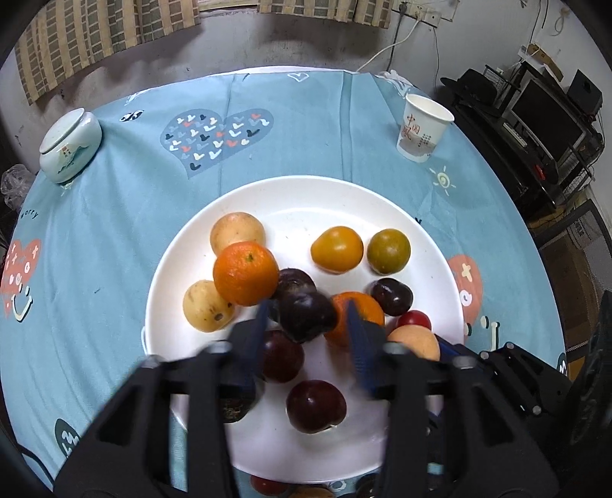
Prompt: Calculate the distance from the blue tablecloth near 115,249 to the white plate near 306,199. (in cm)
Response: It's about 21.3cm.

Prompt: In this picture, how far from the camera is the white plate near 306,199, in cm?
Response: About 22.1cm.

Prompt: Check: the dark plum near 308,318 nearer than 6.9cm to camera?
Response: no

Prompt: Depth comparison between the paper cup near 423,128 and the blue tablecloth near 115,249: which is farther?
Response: Probably the paper cup.

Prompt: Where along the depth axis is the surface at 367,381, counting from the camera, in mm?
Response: Roughly 67mm from the viewpoint.

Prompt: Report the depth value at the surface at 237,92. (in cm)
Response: The surface at 237,92 sits about 32.8cm away.

